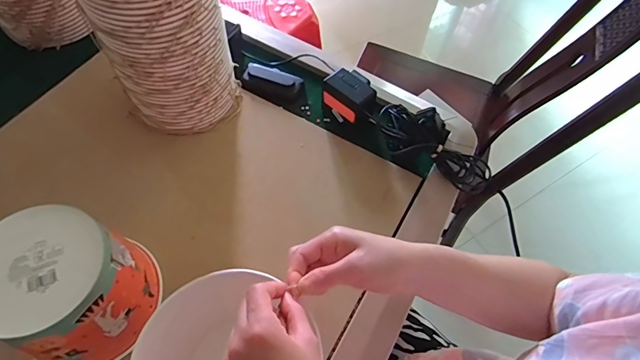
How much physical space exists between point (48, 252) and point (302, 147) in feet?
1.164

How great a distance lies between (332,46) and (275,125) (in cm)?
127.1

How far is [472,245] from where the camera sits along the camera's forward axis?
1364 millimetres

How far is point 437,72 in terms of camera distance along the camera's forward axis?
1.163 metres

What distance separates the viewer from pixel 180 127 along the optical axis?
61.1 cm

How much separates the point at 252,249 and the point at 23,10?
1.786ft

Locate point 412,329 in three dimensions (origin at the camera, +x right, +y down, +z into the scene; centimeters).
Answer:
(15.7, 25.4, 67.1)

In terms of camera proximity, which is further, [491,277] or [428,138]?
[428,138]

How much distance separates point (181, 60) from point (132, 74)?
0.236 feet

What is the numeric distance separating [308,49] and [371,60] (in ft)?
1.599

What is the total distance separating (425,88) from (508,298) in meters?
0.861

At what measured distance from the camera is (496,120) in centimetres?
111.1

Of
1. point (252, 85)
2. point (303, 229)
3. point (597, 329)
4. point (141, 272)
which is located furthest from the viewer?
point (252, 85)

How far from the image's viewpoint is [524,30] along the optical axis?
6.251 feet

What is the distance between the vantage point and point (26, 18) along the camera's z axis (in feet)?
2.136

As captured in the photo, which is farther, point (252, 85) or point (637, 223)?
point (637, 223)

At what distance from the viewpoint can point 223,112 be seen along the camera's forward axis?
2.071ft

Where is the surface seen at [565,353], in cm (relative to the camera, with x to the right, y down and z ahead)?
(21.0, 14.9, 33.9)

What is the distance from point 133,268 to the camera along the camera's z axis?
43.9 cm

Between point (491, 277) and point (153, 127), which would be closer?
point (491, 277)

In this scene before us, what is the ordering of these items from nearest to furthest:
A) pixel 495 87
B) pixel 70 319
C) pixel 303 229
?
pixel 70 319, pixel 303 229, pixel 495 87

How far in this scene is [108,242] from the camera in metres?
0.398

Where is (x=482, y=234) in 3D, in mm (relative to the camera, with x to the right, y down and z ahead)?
(553, 186, 1345)
